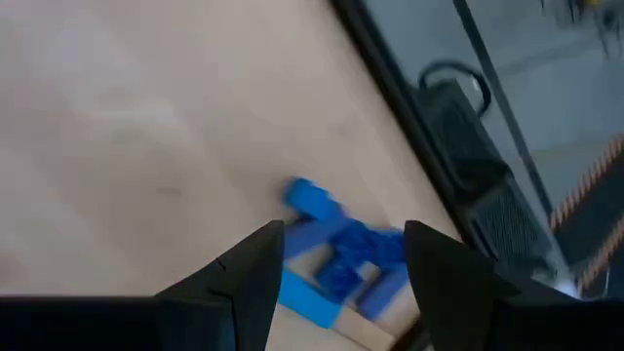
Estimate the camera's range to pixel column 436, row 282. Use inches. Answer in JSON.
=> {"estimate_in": 3.2}
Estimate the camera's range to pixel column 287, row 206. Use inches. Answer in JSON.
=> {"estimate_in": 10.8}
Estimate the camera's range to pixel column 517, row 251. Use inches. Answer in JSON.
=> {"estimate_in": 14.6}
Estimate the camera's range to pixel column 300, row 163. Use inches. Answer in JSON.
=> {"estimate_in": 10.9}
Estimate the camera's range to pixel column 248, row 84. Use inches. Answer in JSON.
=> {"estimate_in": 9.9}
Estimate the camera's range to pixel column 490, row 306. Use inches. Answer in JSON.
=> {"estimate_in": 2.4}
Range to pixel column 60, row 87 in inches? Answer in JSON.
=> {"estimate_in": 8.0}
